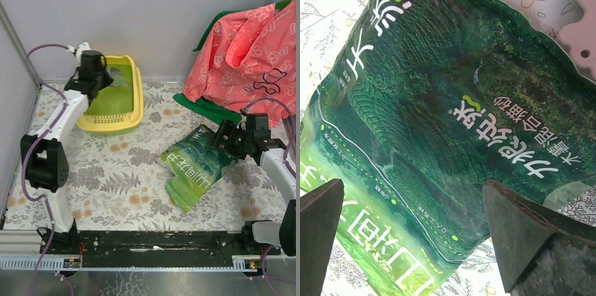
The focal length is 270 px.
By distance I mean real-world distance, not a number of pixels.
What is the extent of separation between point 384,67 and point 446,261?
0.15 meters

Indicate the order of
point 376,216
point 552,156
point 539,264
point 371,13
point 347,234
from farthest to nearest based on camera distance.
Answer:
point 347,234 → point 376,216 → point 371,13 → point 552,156 → point 539,264

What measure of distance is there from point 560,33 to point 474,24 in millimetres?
59

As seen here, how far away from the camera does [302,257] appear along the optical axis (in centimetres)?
9.0

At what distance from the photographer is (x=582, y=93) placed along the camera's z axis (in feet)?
0.56

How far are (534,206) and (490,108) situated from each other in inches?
2.90

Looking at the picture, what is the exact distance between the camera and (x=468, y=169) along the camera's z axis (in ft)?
0.54

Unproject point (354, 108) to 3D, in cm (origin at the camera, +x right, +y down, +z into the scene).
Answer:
(-6.7, -2.9, 18.4)

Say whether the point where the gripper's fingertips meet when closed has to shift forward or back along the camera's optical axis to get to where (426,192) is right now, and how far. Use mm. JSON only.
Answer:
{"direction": "forward", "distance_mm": 36}

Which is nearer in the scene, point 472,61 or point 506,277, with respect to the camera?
point 506,277

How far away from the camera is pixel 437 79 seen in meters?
0.17

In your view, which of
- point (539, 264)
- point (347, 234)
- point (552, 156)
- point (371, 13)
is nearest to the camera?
point (539, 264)

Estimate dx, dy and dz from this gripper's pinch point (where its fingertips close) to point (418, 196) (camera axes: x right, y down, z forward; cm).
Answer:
(-0.2, 1.5, 4.4)

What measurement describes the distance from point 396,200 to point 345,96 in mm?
91

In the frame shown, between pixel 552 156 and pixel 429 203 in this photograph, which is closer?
pixel 552 156

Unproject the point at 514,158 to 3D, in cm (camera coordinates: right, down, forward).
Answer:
(3.9, 0.6, 16.4)

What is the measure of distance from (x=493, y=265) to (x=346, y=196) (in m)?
0.16

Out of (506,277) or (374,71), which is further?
(374,71)

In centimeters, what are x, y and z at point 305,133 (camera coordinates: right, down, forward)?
(-13.9, -1.4, 24.5)

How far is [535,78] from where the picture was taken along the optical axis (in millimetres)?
167

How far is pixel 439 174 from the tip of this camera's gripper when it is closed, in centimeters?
2.8

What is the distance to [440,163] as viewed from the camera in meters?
0.17

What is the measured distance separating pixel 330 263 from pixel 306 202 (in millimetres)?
338

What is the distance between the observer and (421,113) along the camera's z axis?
17.1 cm

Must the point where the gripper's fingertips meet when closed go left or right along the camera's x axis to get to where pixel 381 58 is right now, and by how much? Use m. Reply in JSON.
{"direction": "left", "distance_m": 0.024}

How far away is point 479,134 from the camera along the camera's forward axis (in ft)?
0.53

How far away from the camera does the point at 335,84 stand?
214 millimetres
